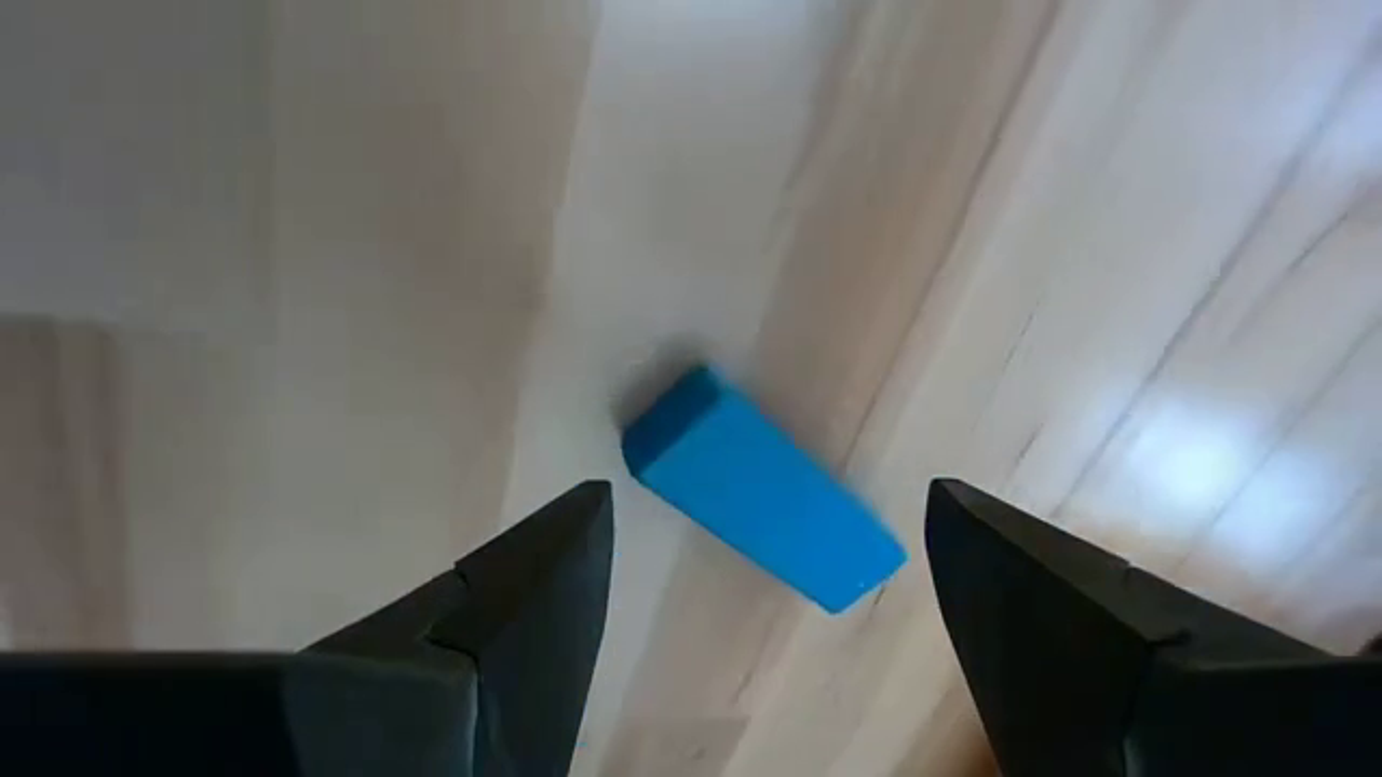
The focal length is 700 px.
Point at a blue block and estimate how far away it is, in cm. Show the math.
Position in the image: (713, 456)
Edges: (724, 540), (802, 453)
Span in the image = sqrt((802 - 724)**2 + (540 - 453)**2) = 117 px
Real span ~ 2.6 cm
Distance from the camera = focal length * real span / span in the image = 700 * 2.6 / 117 = 15.6 cm
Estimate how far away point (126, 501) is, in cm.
12.4
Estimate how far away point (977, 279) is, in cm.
15.0
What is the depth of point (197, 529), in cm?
13.1
